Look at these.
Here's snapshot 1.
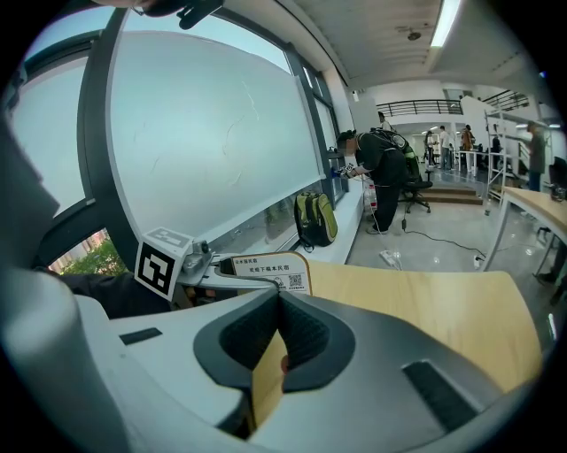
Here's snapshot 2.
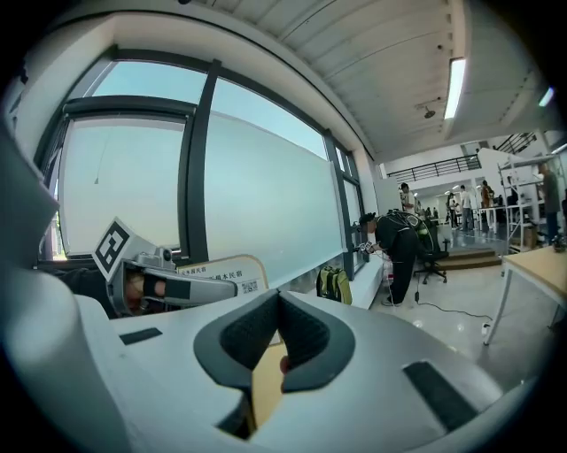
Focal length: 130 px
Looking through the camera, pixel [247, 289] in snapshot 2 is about 0.133 m away.
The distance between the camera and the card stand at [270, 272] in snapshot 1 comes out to 0.186 m.
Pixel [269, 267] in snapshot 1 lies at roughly 0.187 m from the camera.
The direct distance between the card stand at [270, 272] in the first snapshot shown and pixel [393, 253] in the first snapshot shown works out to 1.440 m.
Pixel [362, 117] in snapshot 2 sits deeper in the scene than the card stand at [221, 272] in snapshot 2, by 1.461 m.
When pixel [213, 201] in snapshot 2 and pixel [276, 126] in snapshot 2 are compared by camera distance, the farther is pixel [276, 126] in snapshot 2.
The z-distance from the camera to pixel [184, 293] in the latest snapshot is 0.104 m.
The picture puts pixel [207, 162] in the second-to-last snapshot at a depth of 0.531 m.
